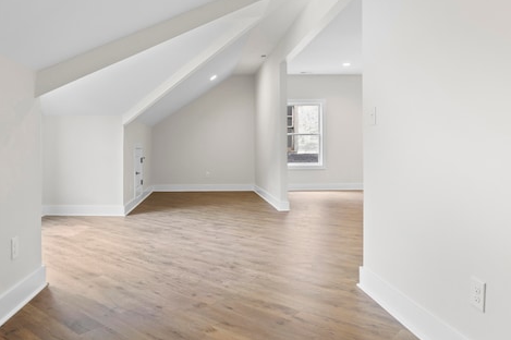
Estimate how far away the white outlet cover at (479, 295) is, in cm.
149.2
